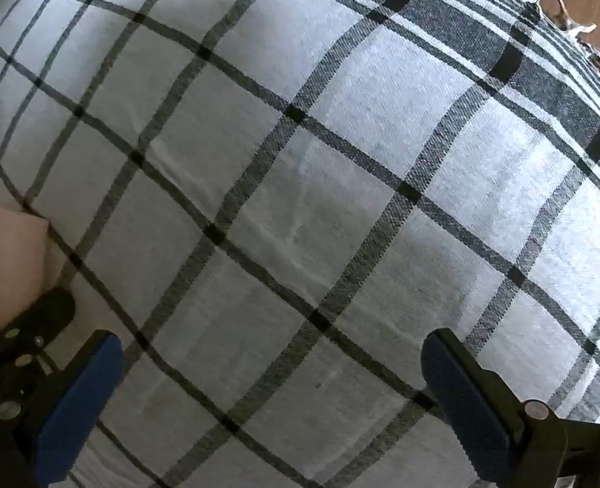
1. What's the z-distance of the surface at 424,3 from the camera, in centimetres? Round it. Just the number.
13
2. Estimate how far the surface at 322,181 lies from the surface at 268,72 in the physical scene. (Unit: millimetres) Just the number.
53
